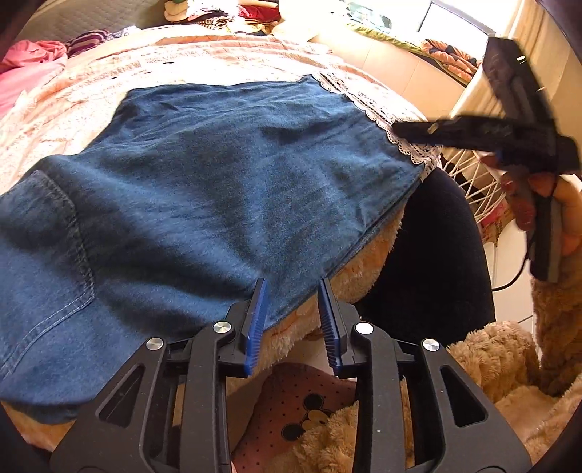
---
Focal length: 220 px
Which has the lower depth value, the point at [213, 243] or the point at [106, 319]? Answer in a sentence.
Comparing how far the point at [213, 243] and the point at [106, 319] are from the camera, the nearer is the point at [106, 319].
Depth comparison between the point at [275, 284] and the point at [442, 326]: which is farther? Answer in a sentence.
Depth comparison of the point at [275, 284] and the point at [442, 326]: the farther is the point at [442, 326].
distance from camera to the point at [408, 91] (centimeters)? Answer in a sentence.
From where the picture was taken, the point at [408, 91] is about 121.5 centimeters away.
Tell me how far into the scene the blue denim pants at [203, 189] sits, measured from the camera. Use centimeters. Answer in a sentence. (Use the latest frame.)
From the lens, the blue denim pants at [203, 189] are about 13.2 centimeters away.
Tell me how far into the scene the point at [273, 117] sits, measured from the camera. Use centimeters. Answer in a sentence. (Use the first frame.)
The camera is separated from the point at [273, 117] by 17.0 centimeters.
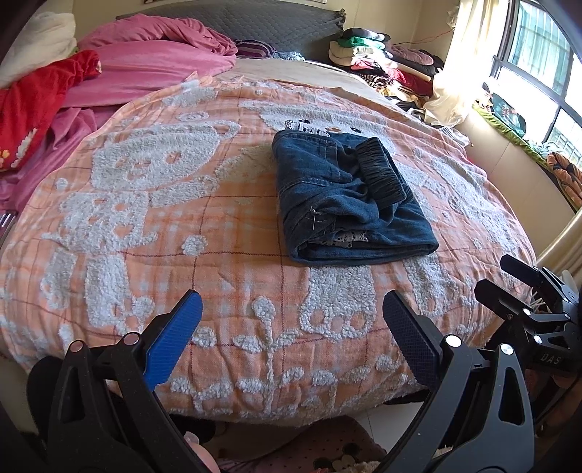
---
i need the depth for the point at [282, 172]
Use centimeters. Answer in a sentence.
Seen from the camera, the point at [282, 172] lies at a depth of 21.6 centimeters.
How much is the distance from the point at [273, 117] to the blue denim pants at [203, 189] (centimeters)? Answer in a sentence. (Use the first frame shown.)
The real-world distance between the point at [273, 117] and the blue denim pants at [203, 189] is approximately 8.9 centimeters.
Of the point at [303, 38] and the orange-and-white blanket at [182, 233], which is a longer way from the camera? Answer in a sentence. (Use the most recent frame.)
Seen from the camera, of the point at [303, 38] and the orange-and-white blanket at [182, 233] the further one is the point at [303, 38].
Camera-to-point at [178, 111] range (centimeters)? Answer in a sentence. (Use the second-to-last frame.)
The depth of the point at [178, 111] is 15.5 centimeters.
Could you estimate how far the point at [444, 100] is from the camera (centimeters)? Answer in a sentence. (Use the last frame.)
The camera's distance to the point at [444, 100] comes out to 130.2 centimeters.
